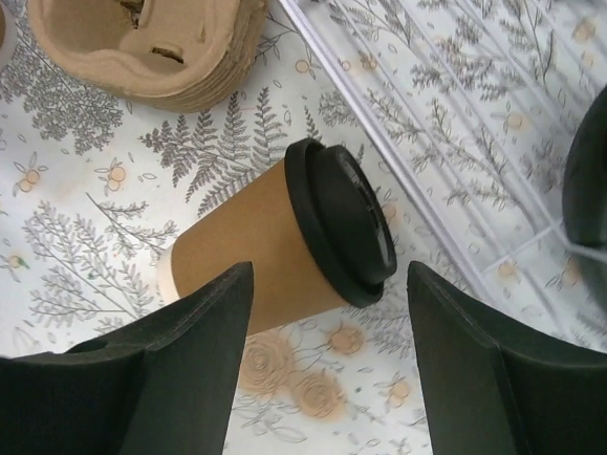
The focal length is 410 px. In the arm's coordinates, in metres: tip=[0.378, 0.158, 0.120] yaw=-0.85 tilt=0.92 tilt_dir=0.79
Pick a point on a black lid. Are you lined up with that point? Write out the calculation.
Black lid: pixel (343, 223)
Spot straight below the gripper: (334, 266)
Gap right in the picture ≈ 0.004 m
Gap up in the picture ≈ 0.018 m
Picture right, in the arm's axes = (cos(yaw), sin(yaw)) = (cos(-0.85), sin(-0.85)) = (0.660, -0.751)
Picture up, in the arm's axes = (-sin(yaw), cos(yaw)) = (0.751, 0.660)
Move = gap right * picture right + gap up * picture up = 0.004 * (0.660, -0.751) + 0.018 * (0.751, 0.660) = (0.016, 0.009) m
Goal = tip + move = (0.378, 0.158) + (0.016, 0.009) = (0.394, 0.167) m
Distance to move = sqrt(0.016^2 + 0.009^2) = 0.018 m
Lined up (within 0.02 m)? 0.018 < 0.02, so yes
